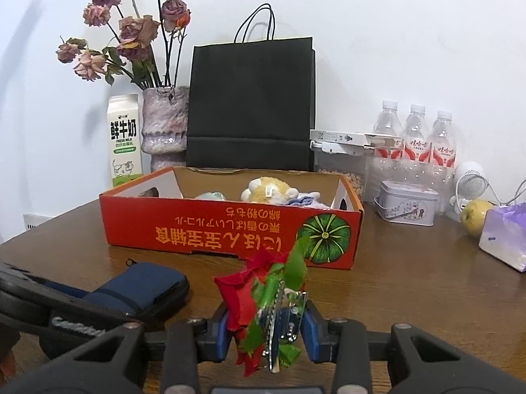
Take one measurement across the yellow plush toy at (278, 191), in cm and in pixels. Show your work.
True size ≈ 6.7 cm
Edges: (247, 188), (298, 194)
Apparent size = √((298 - 247)² + (194 - 188)²) = 51 px
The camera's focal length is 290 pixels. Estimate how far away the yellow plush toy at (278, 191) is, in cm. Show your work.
Distance = focal length · true size / apparent size = 290 · 6.7 / 51 = 38.1 cm
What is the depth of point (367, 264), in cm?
34.5
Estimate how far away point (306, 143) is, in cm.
51.5
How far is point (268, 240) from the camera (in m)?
0.33
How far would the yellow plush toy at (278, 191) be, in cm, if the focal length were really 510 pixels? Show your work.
Distance = focal length · true size / apparent size = 510 · 6.7 / 51 = 67.0 cm
